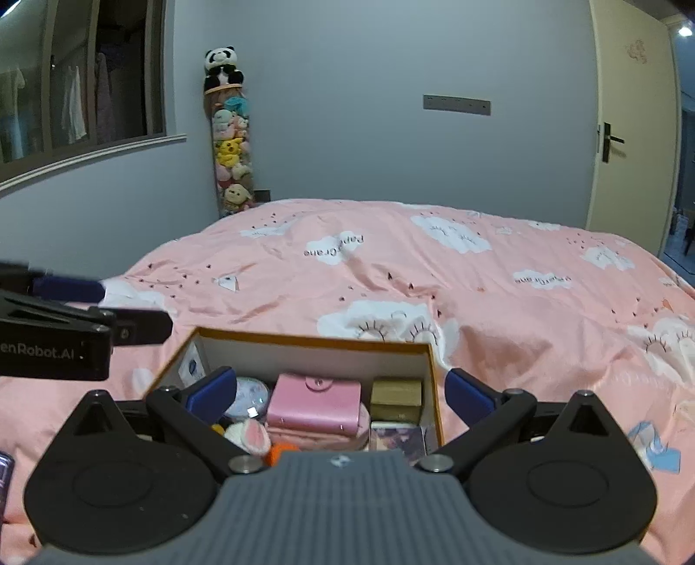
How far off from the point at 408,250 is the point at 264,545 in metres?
0.732

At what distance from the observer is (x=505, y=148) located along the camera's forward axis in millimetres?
1616

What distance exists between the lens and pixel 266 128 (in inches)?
73.69

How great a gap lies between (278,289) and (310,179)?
4.977 feet

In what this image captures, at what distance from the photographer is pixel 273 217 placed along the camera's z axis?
43.84 inches

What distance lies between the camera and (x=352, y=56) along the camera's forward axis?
1570mm

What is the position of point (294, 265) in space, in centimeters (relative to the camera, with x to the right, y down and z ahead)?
(-11.0, -5.5, 73.3)

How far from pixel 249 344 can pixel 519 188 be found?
6.223 ft

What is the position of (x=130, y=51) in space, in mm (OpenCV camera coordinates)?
(-1374, -1546, 1320)

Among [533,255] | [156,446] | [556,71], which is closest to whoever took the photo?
[156,446]

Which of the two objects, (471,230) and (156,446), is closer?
(156,446)

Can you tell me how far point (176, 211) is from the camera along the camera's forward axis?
1.663 meters

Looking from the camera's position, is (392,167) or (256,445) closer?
(256,445)

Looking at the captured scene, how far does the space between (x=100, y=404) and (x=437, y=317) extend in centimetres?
48.9

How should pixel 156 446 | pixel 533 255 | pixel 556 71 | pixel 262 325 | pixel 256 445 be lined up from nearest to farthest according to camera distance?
pixel 156 446 → pixel 256 445 → pixel 262 325 → pixel 533 255 → pixel 556 71

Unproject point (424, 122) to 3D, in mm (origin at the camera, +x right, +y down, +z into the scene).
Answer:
(472, -970, 1668)

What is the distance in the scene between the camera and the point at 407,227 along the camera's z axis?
830mm

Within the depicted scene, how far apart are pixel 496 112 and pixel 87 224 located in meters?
2.210

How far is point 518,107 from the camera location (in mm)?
1482

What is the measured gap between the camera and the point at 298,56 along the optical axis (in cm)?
161.8

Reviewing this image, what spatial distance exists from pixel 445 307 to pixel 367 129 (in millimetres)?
1598

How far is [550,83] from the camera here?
134.7 centimetres
